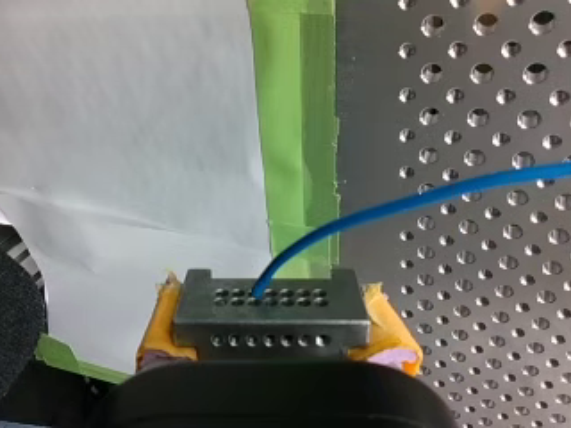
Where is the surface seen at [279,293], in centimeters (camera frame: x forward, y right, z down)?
(12.4, -0.1, 1.9)

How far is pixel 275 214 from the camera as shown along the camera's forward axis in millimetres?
318

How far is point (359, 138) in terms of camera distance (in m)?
0.268

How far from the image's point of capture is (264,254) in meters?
0.343

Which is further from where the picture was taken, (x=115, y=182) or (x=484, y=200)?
(x=115, y=182)

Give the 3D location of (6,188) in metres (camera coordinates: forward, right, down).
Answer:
(0.436, -0.230, -0.021)

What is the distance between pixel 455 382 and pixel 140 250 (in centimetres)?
24.0

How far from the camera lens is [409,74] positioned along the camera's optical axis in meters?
0.240

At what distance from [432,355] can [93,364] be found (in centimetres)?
34.7

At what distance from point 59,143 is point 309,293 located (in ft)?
0.998

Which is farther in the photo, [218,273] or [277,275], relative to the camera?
[218,273]

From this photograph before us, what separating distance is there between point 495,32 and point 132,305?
346 mm

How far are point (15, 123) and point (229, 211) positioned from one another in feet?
0.574

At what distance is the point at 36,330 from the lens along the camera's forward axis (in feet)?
1.649

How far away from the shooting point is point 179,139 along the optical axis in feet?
1.040

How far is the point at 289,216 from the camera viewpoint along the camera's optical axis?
31.5 cm

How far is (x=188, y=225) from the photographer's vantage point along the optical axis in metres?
0.359

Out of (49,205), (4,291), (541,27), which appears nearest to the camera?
(541,27)

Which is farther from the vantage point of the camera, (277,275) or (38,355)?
(38,355)

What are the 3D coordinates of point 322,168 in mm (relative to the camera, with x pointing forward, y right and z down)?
(286, 19, -24)

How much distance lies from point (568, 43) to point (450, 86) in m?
0.045

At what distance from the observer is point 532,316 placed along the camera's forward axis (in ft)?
0.974

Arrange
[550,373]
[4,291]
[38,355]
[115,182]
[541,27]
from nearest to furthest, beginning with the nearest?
1. [541,27]
2. [550,373]
3. [115,182]
4. [4,291]
5. [38,355]
